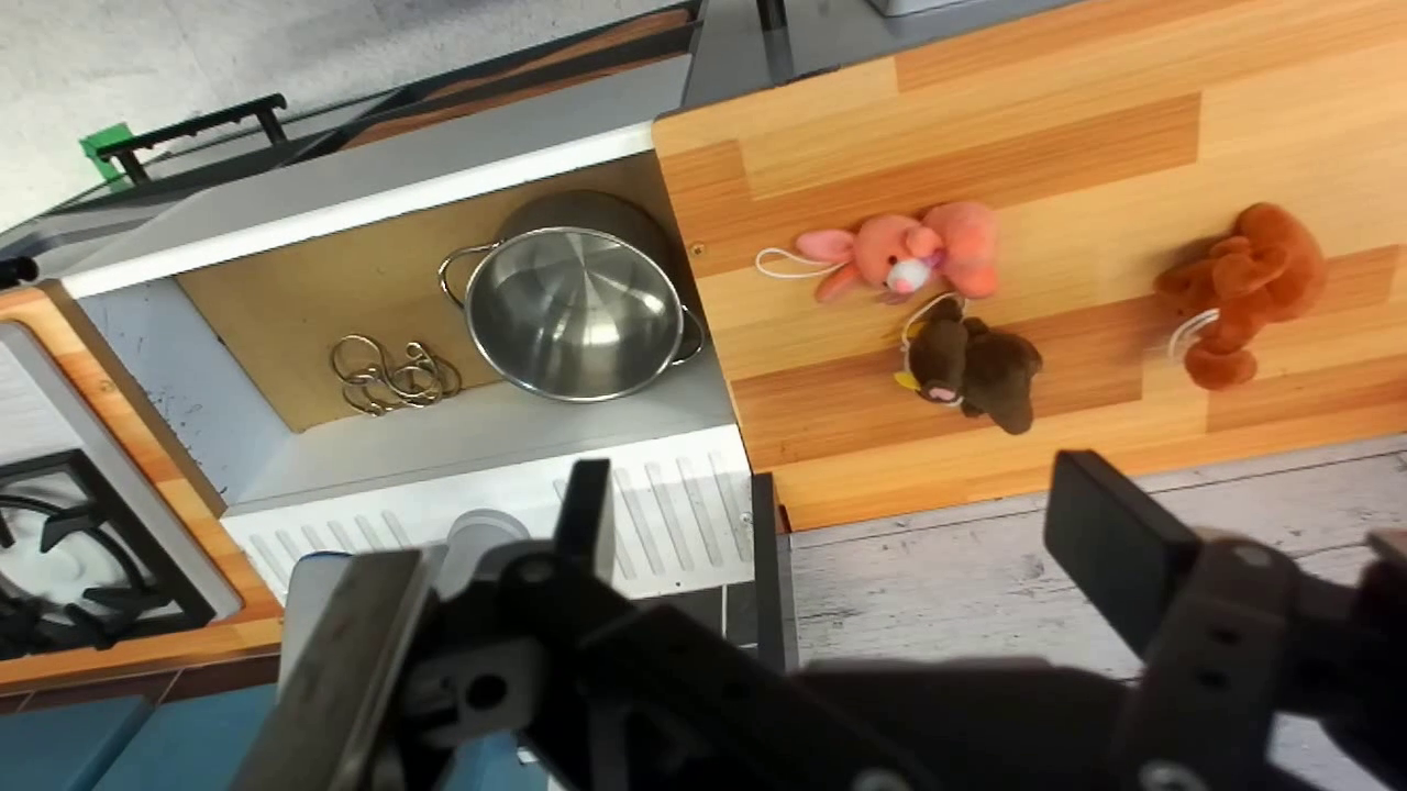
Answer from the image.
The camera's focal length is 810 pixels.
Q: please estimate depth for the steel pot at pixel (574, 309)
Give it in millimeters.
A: Around 474 mm
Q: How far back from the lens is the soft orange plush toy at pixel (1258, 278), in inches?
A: Around 12.7 in
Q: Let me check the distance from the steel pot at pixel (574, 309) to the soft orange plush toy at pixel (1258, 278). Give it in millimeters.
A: Around 334 mm
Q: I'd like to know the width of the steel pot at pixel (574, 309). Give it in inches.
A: Around 4.9 in
